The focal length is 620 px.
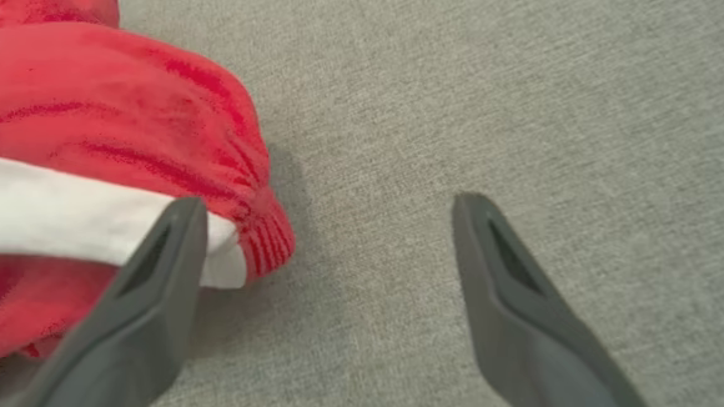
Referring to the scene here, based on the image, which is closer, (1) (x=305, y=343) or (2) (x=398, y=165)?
(1) (x=305, y=343)

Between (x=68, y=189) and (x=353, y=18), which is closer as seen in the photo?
(x=68, y=189)

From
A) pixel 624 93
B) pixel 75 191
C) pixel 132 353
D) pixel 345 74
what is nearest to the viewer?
pixel 132 353

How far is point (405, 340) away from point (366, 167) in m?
0.06

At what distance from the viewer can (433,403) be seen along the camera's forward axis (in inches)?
5.60

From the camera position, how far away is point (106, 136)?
0.478 feet

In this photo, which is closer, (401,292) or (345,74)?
(401,292)

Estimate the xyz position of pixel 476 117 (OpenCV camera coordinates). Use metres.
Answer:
(0.033, -0.025, 0.184)

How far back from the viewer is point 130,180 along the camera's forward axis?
14.6 centimetres

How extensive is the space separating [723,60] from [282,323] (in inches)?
5.41

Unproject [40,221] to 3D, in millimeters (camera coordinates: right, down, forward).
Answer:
(-76, 5, 140)

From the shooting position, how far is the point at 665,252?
14.6 cm

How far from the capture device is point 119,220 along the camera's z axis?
14.1 cm

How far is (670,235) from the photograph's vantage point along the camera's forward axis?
0.15 metres

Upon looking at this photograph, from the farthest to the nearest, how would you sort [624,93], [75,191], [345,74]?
[345,74], [624,93], [75,191]

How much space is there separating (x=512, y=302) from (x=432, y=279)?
0.07 meters

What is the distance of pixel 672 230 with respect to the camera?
0.15 m

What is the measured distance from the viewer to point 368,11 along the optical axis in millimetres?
229

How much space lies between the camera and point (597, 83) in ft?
0.58

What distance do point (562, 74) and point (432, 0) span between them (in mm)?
62

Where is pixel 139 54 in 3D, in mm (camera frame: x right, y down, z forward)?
(-63, -42, 168)

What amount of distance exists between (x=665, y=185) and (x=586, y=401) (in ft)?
0.32

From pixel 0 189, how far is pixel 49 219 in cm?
1.5
